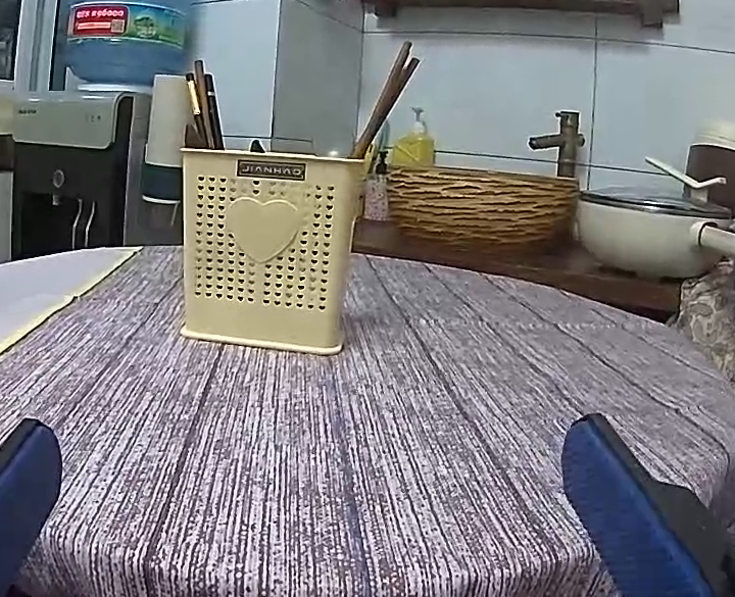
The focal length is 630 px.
Question: Find the depth of point (522, 194). (Unit: inches)
Answer: Point (522, 194) has a depth from the camera of 41.1 inches.

Question: Checking: how far is point (167, 42) from my camera right now, in inches?
Answer: By my estimate, point (167, 42) is 44.5 inches from the camera.

Question: Can you measure point (167, 42) to point (215, 82), in inches?
Answer: The straight-line distance between point (167, 42) and point (215, 82) is 5.7 inches.

Question: Can you tell me which is farther away, point (84, 15) or point (635, 36)?
Answer: Measured from the camera, the farther of point (84, 15) and point (635, 36) is point (635, 36).

